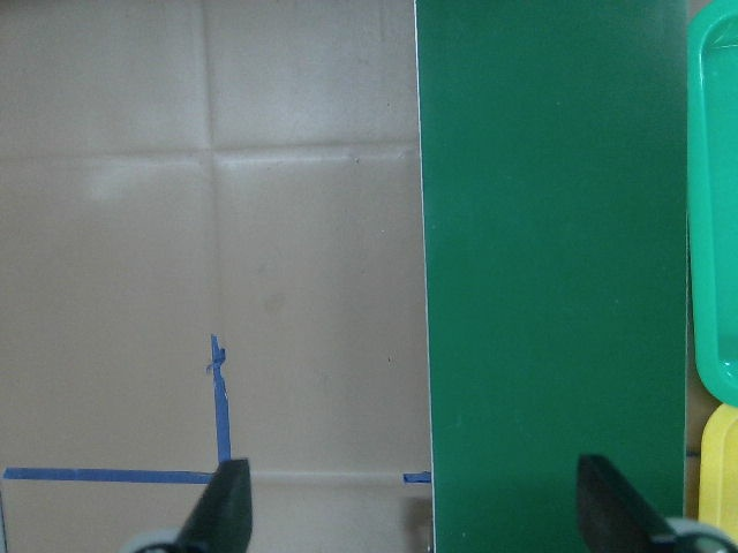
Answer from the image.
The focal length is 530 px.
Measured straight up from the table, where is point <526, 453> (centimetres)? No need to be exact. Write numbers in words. Seven centimetres.
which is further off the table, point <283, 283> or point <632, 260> Point <632, 260>.
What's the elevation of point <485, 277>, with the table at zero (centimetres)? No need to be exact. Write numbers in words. Seven centimetres.
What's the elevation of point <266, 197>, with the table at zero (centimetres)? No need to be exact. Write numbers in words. Zero centimetres.
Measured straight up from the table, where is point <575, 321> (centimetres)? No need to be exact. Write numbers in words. Seven centimetres.
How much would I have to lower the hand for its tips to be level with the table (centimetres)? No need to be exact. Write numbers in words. Twenty-three centimetres.
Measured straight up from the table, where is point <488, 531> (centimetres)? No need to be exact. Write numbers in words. Seven centimetres.
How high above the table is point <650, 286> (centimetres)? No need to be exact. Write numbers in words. Seven centimetres.
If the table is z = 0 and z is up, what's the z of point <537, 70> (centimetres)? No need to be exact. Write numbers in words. Seven centimetres.
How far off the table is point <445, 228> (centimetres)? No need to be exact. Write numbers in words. Seven centimetres.
